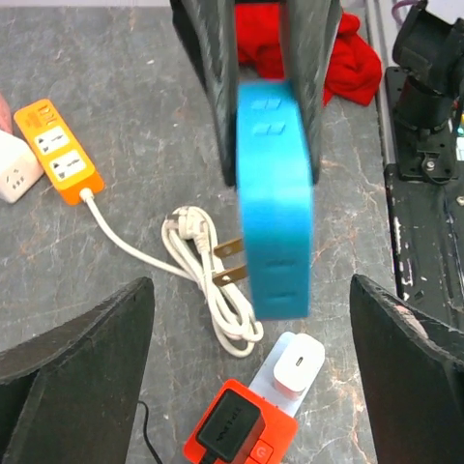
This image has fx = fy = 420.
The lateral offset of the orange socket strip seen at 69,166 from the gripper fingertips is 212mm to the left.
Depth-wise, along the approach, the orange socket strip seen at 69,166 lies in front of the fingers by 286mm.
